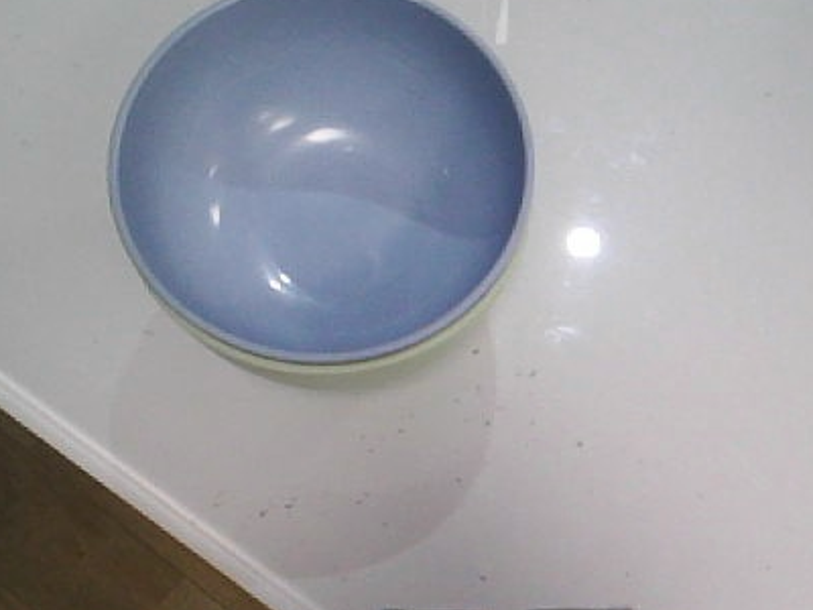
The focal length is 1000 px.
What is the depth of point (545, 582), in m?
0.346
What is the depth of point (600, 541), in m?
0.352
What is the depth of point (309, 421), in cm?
36.5
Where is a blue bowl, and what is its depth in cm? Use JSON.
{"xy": [322, 165], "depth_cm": 37.6}
